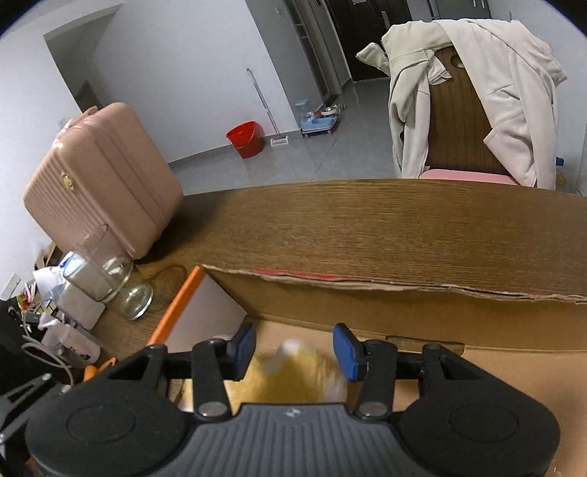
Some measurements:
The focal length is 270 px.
closer: point column 509, row 364 or point column 333, row 98: Point column 509, row 364.
closer: point column 265, row 40 or point column 369, row 112: Point column 265, row 40.
closer: point column 201, row 164 or point column 409, row 101: Point column 409, row 101.
depth of point column 497, row 158: 0.56 m.
point column 201, row 164 / point column 497, row 158 distance: 3.01 m.
estimated 3D distance, point column 369, row 112 to point column 333, row 98: 0.94 m.
